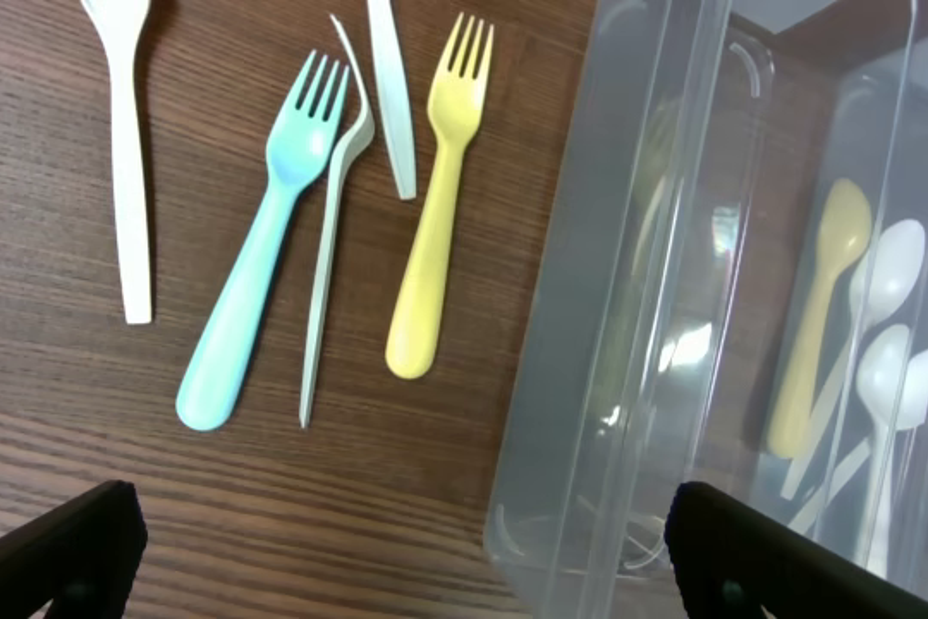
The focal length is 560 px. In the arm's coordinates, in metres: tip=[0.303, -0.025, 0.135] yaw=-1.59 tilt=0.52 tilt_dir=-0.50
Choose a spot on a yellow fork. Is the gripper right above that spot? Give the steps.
Yellow fork: pixel (456, 97)
Going straight down, the gripper lands at: (316, 389)
Offset right in the image ≈ 0.060 m
Offset up in the image ≈ 0.130 m
Image right, in the arm's axes = (cos(yaw), sin(yaw)) = (cos(-1.59), sin(-1.59)) = (-0.019, -1.000)
Image up, in the arm's axes = (-sin(yaw), cos(yaw)) = (1.000, -0.019)
Move = offset right × image right + offset up × image up = 0.060 × (-0.019, -1.000) + 0.130 × (1.000, -0.019) = (0.129, -0.062) m
New position = tip + move = (0.303, -0.025) + (0.129, -0.062) = (0.432, -0.087) m
Length of the move = √(0.129² + (-0.062)²) = 0.143 m
Lined up (within 0.02 m)? 0.143 ≥ 0.02, so no
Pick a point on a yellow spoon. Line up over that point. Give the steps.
Yellow spoon: pixel (846, 214)
Going straight down, the gripper lands at: (316, 389)
Offset right in the image ≈ 0.297 m
Offset up in the image ≈ 0.092 m
Image right, in the arm's axes = (cos(yaw), sin(yaw)) = (cos(-1.59), sin(-1.59)) = (-0.019, -1.000)
Image up, in the arm's axes = (-sin(yaw), cos(yaw)) = (1.000, -0.019)
Move = offset right × image right + offset up × image up = 0.297 × (-0.019, -1.000) + 0.092 × (1.000, -0.019) = (0.086, -0.299) m
New position = tip + move = (0.303, -0.025) + (0.086, -0.299) = (0.389, -0.324) m
Length of the move = √(0.086² + (-0.299)²) = 0.311 m
Lined up to begin with (within 0.02 m)? 0.311 ≥ 0.02, so no
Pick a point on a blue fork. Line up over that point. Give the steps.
Blue fork: pixel (303, 131)
Going straight down, the gripper lands at: (316, 389)
Offset right in the image ≈ -0.007 m
Offset up in the image ≈ 0.108 m
Image right, in the arm's axes = (cos(yaw), sin(yaw)) = (cos(-1.59), sin(-1.59)) = (-0.019, -1.000)
Image up, in the arm's axes = (-sin(yaw), cos(yaw)) = (1.000, -0.019)
Move = offset right × image right + offset up × image up = -0.007 × (-0.019, -1.000) + 0.108 × (1.000, -0.019) = (0.108, 0.005) m
New position = tip + move = (0.303, -0.025) + (0.108, 0.005) = (0.411, -0.020) m
Length of the move = √(0.108² + 0.005²) = 0.108 m
Lined up to begin with (within 0.02 m)? 0.108 ≥ 0.02, so no
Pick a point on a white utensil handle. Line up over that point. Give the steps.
White utensil handle: pixel (128, 172)
Going straight down, the gripper lands at: (316, 389)
Offset right in the image ≈ -0.075 m
Offset up in the image ≈ 0.086 m
Image right, in the arm's axes = (cos(yaw), sin(yaw)) = (cos(-1.59), sin(-1.59)) = (-0.019, -1.000)
Image up, in the arm's axes = (-sin(yaw), cos(yaw)) = (1.000, -0.019)
Move = offset right × image right + offset up × image up = -0.075 × (-0.019, -1.000) + 0.086 × (1.000, -0.019) = (0.087, 0.073) m
New position = tip + move = (0.303, -0.025) + (0.087, 0.073) = (0.390, 0.048) m
Length of the move = √(0.087² + 0.073²) = 0.114 m
Lined up to begin with (within 0.02 m)? 0.114 ≥ 0.02, so no
